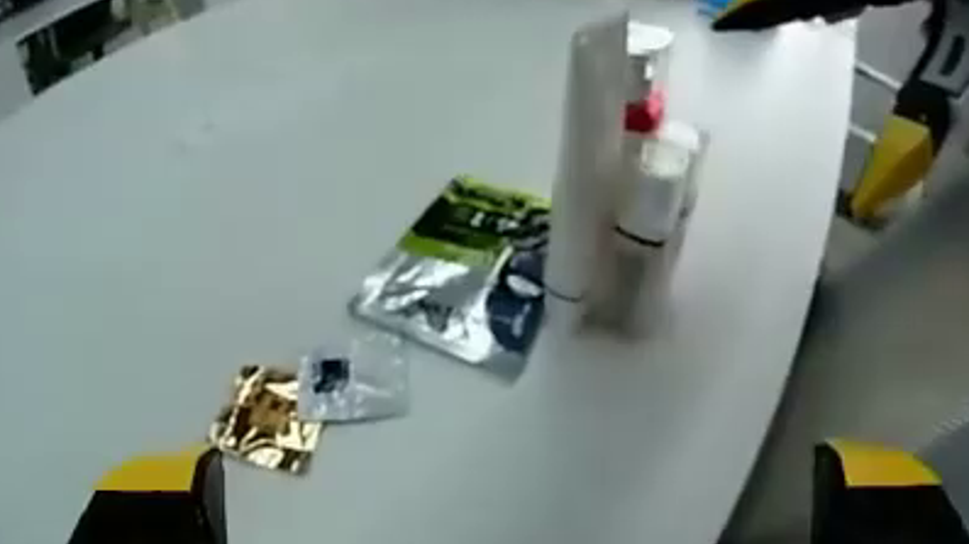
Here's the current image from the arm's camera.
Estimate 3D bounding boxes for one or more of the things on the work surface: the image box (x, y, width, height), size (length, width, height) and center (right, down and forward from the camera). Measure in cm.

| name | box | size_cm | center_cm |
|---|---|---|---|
| white bottle | [591, 137, 105, 197] | [4.0, 3.1, 11.9] | [8.1, -0.8, 27.2] |

